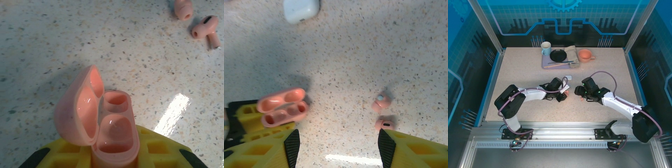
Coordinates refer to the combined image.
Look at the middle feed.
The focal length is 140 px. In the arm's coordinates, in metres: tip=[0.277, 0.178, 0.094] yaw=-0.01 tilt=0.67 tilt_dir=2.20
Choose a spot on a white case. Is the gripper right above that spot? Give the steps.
White case: at (301, 9)
Spot straight below the gripper: (367, 116)
Gap right in the picture ~ -0.083 m
Gap up in the picture ~ 0.147 m
Picture right, in the arm's axes = (cos(yaw), sin(yaw)) = (cos(-0.01), sin(-0.01)) = (1.000, -0.010)
Picture up, in the arm's axes = (-sin(yaw), cos(yaw)) = (0.010, 1.000)
Move = gap right * picture right + gap up * picture up = -0.083 * (1.000, -0.010) + 0.147 * (0.010, 1.000) = (-0.082, 0.148) m
Target = tip + move = (0.277, 0.178) + (-0.082, 0.148) = (0.195, 0.326) m
Length of the move = sqrt((-0.082)**2 + 0.148**2) = 0.169 m
Lined up (within 0.02 m)? 0.169 >= 0.02, so no
